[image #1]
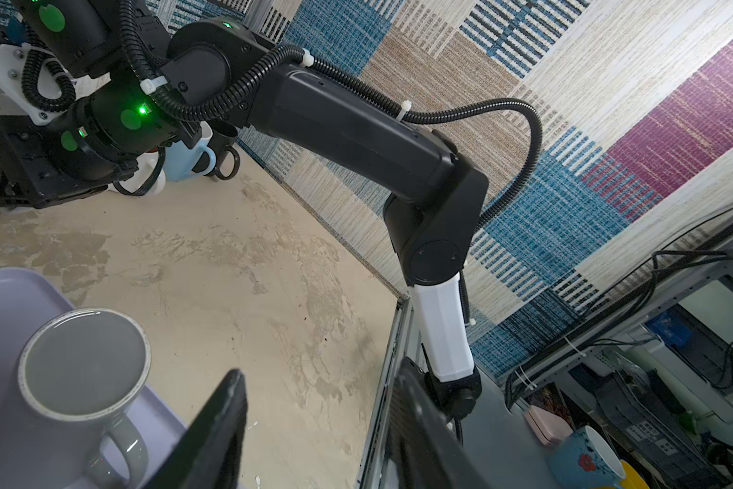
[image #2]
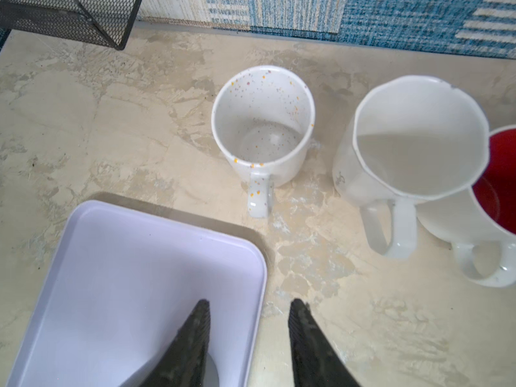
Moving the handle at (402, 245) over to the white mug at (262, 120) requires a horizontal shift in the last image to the left.
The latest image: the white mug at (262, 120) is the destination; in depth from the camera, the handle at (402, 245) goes farther
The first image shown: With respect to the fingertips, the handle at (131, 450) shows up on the left side of the frame.
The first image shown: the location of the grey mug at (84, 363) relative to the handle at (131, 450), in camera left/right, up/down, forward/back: 29 mm left, 58 mm up and 5 mm back
